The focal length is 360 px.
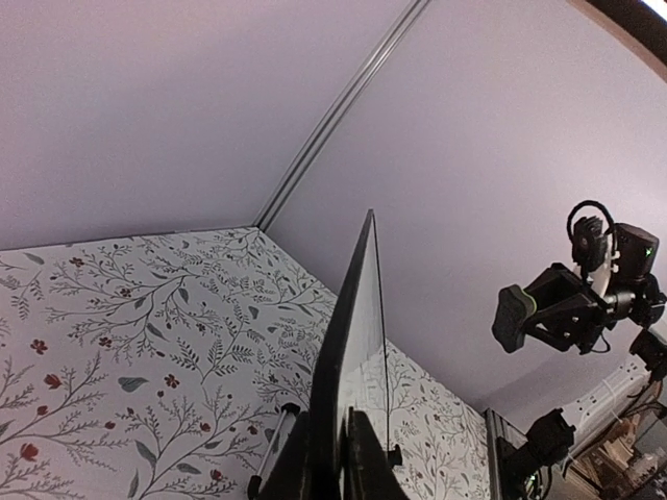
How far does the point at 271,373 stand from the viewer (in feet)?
1.444

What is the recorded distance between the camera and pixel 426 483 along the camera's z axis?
0.407 m

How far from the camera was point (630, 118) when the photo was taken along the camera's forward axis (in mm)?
568

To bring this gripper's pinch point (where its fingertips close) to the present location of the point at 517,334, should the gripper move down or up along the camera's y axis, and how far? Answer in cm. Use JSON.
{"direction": "down", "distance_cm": 3.7}

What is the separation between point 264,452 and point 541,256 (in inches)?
25.90

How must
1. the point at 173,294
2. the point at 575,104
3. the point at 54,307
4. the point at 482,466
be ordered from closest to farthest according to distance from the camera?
the point at 54,307 < the point at 173,294 < the point at 482,466 < the point at 575,104

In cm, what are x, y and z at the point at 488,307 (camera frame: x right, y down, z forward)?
(34.7, 13.7, 72.0)

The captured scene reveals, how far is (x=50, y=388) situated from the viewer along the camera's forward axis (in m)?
0.223

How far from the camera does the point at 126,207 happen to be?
455 mm

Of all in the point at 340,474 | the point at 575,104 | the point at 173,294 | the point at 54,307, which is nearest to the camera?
the point at 340,474

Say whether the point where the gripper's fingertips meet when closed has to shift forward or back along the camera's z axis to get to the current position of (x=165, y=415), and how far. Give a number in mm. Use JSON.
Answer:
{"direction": "forward", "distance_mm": 193}

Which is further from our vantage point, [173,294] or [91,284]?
[173,294]

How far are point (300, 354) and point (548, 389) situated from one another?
602mm

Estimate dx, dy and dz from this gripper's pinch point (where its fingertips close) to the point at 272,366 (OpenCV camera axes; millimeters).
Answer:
(-78, 110, 360)

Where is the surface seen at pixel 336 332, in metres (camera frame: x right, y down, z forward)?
(0.002, 0.027, 0.106)

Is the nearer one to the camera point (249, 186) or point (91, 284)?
point (91, 284)

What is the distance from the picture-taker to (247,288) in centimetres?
58.5

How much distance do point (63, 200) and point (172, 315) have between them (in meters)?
0.201

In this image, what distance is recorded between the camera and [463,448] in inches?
21.15

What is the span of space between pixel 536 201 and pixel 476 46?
37.7 centimetres

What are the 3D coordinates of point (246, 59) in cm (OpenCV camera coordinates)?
(-12.2, -27.1, 46.1)

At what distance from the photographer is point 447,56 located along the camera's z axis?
70.6cm

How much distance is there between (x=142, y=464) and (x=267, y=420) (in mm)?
161

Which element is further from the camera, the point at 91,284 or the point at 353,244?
the point at 353,244

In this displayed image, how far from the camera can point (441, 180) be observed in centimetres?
73.8

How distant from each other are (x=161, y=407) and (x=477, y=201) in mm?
686

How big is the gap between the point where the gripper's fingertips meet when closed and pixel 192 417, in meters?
0.280
